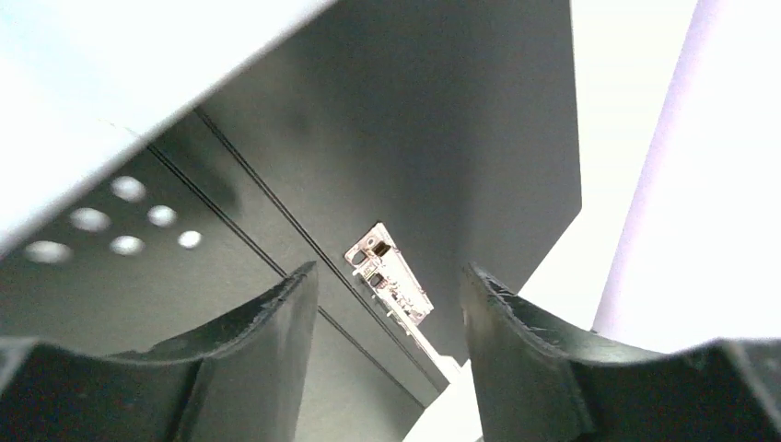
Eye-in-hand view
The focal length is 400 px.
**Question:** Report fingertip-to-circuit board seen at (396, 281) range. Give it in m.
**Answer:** 0.094

